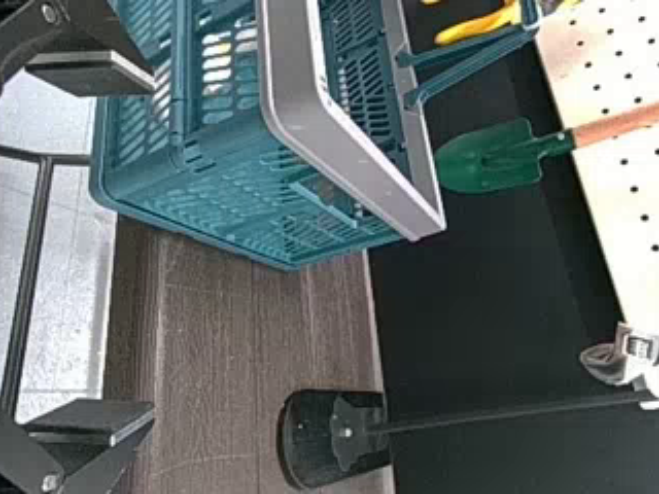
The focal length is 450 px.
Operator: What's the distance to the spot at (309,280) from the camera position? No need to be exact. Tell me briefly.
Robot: The distance from the camera to the spot at (309,280) is 47 cm.
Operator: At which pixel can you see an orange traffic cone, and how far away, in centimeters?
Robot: This photo doesn't show any orange traffic cone.
